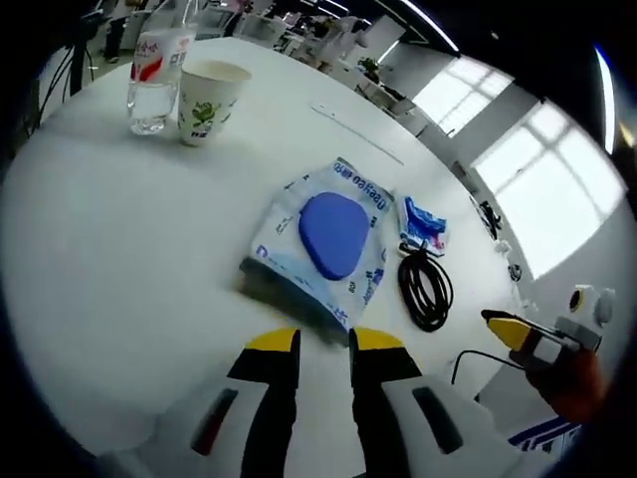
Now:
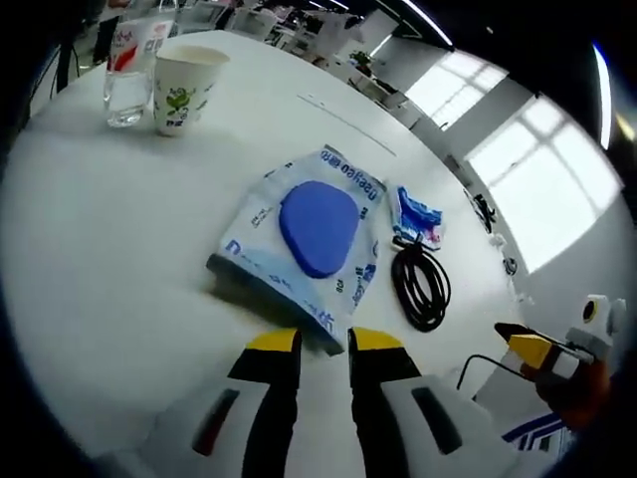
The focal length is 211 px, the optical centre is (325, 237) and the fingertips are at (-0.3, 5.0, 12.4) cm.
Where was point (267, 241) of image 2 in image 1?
[289, 246]
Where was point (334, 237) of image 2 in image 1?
[347, 244]
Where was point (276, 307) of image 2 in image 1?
[302, 304]
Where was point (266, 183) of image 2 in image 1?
[287, 194]
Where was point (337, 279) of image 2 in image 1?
[350, 281]
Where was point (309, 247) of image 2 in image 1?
[325, 252]
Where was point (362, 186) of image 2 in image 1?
[372, 197]
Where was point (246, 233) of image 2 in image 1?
[272, 239]
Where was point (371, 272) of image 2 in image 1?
[380, 275]
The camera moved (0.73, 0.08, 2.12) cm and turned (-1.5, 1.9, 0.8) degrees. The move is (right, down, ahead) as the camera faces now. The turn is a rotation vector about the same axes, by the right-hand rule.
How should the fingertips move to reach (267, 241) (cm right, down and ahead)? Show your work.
In image 1: (289, 246)
Lens distortion: too large to triangulate
Estimated depth ~ 15.0 cm
Right of the camera = (x - centre x) * depth / focal length = (267 - 325) * 15.0 / 211 = -4.1 cm
Down from the camera = (y - centre y) * depth / focal length = (241 - 237) * 15.0 / 211 = 0.3 cm
Offset = (right, down, depth) - fingertips = (-4.1, 0.3, 15.0) - (-0.3, 5.0, 12.4) = (-3.8, -4.7, 2.6) cm
Would closing now pinch that exact spot? no
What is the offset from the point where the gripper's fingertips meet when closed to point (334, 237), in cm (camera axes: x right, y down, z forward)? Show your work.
In image 1: (347, 244)
Lens distortion: small
With the camera's turn undone = (347, 244) rotated by (1.5, -1.9, -0.8) degrees = (340, 238)
Disparity in x = 340 - 334 = 6 px, too small to triangulate
Estimated depth ~ 18.9 cm
Right of the camera = (x - centre x) * depth / focal length = (334 - 325) * 18.9 / 211 = 0.8 cm
Down from the camera = (y - centre y) * depth / focal length = (237 - 237) * 18.9 / 211 = 0.0 cm
Offset = (right, down, depth) - fingertips = (0.8, 0.0, 18.9) - (-0.3, 5.0, 12.4) = (1.1, -5.0, 6.5) cm
Would closing now pinch that exact spot? no
